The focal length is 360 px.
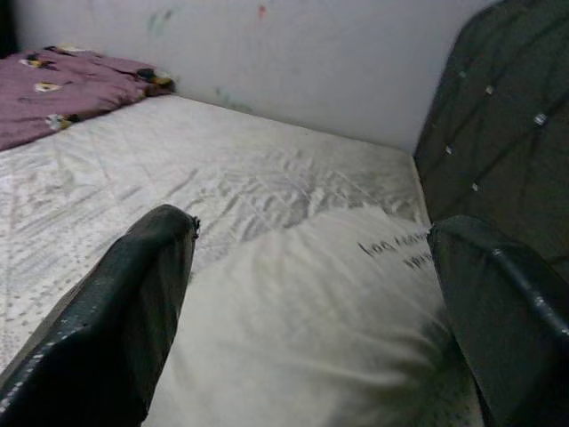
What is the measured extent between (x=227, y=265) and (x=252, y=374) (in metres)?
0.17

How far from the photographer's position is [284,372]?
334 millimetres

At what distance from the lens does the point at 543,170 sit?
1.735ft

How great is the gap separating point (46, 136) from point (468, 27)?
1298 millimetres

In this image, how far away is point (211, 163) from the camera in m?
1.05

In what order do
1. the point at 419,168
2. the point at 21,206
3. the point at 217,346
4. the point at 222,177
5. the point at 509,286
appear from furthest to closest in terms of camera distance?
the point at 419,168 > the point at 222,177 > the point at 21,206 > the point at 217,346 > the point at 509,286

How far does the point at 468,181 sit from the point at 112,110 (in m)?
1.15

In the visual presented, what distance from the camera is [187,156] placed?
1067 millimetres

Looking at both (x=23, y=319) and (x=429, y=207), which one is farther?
(x=429, y=207)

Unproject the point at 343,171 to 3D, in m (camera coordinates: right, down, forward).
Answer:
(0.192, -0.126, 1.168)

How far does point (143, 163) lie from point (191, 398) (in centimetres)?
78.5

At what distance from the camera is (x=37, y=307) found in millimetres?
541

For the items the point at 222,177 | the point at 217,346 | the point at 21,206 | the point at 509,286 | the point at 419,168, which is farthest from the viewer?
the point at 419,168

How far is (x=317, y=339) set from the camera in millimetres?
369

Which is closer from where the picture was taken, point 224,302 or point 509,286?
point 509,286

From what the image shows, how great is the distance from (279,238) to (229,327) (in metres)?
0.18

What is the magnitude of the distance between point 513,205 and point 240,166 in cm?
70.5

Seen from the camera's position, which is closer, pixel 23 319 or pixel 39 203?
pixel 23 319

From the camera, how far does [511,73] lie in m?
0.72

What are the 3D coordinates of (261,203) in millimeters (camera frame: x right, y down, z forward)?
(-55, -18, 909)

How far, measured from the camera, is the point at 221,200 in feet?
2.91

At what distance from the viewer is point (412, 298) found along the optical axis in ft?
1.50

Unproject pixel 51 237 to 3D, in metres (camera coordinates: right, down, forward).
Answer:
(-0.433, 0.049, 0.677)
